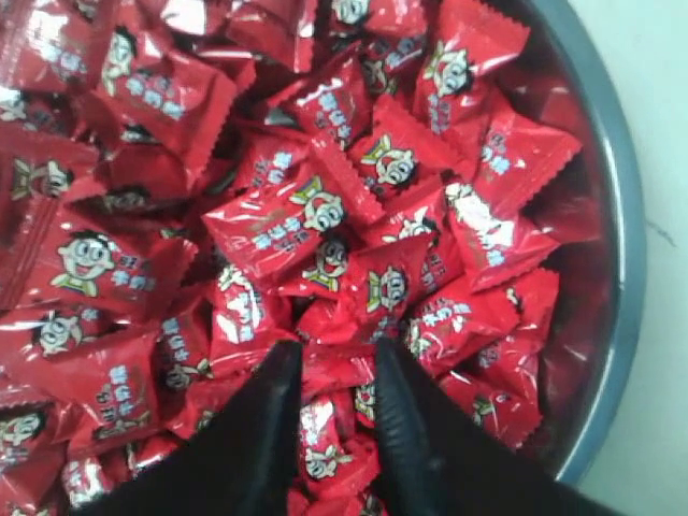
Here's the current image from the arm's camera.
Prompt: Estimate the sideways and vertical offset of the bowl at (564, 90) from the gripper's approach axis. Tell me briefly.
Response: Shift 57 millimetres right and 59 millimetres up.

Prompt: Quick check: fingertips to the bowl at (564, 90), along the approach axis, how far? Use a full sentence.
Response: The gripper's remaining advance to be level with the bowl at (564, 90) is 36 millimetres.

